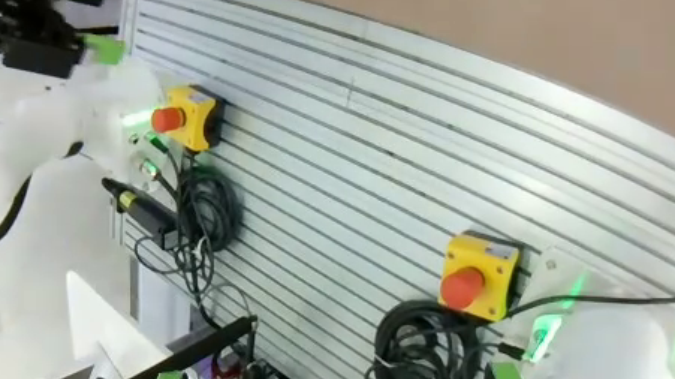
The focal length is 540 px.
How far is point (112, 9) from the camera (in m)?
2.15
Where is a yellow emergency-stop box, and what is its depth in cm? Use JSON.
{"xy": [481, 265], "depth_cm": 56.4}
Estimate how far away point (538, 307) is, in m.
0.58
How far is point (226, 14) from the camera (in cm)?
75.9
